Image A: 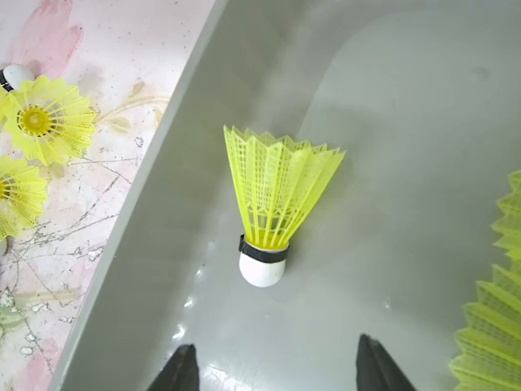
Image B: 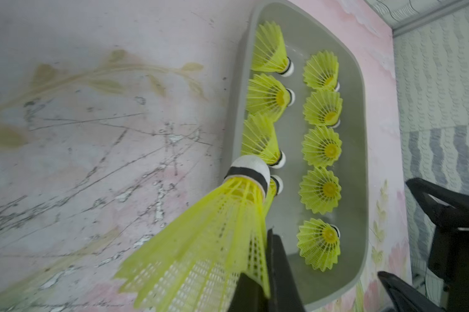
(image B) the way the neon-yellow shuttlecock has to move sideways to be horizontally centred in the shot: left.
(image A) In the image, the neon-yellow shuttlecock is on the left.
